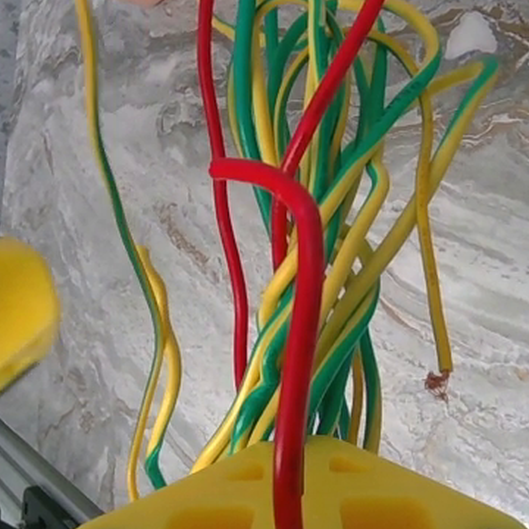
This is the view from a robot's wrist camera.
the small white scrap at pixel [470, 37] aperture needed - 16 millimeters
